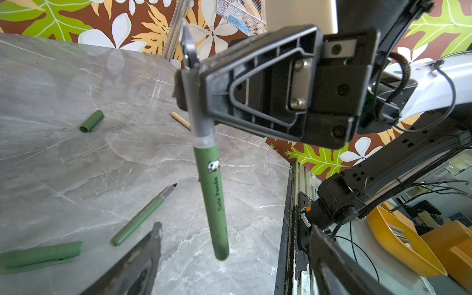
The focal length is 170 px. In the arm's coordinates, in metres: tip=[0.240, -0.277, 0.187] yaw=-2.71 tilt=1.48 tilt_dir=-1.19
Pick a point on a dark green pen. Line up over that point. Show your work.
Dark green pen: at (212, 194)
Going straight down, the gripper lands at: (224, 250)
Error right in the picture: about -0.023 m
Error up in the picture: about 0.006 m
Picture right, in the arm's axes = (cos(yaw), sin(yaw)) = (cos(-2.71), sin(-2.71)) = (-0.908, -0.418)
Picture up, in the arm's axes = (-sin(yaw), cos(yaw)) = (0.418, -0.908)
Move = error right * picture right + error up * picture up = -0.023 * (-0.908, -0.418) + 0.006 * (0.418, -0.908) = (0.023, 0.004) m
Target = tip + move = (0.240, -0.277) + (0.023, 0.004) = (0.263, -0.273) m
Length of the move = sqrt(0.023^2 + 0.004^2) = 0.023 m
Lined up already (within 0.02 m)? 0.023 >= 0.02, so no
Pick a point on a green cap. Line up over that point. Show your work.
Green cap: at (92, 121)
Going straight down, the gripper lands at: (224, 250)
Error right in the picture: about -0.202 m
Error up in the picture: about 0.222 m
Picture right, in the arm's axes = (cos(yaw), sin(yaw)) = (cos(-2.71), sin(-2.71)) = (-0.908, -0.418)
Picture up, in the arm's axes = (-sin(yaw), cos(yaw)) = (0.418, -0.908)
Move = error right * picture right + error up * picture up = -0.202 * (-0.908, -0.418) + 0.222 * (0.418, -0.908) = (0.276, -0.117) m
Target = tip + move = (0.240, -0.277) + (0.276, -0.117) = (0.516, -0.394) m
Length of the move = sqrt(0.276^2 + (-0.117)^2) = 0.300 m
Lined up already (within 0.02 m)? 0.300 >= 0.02, so no
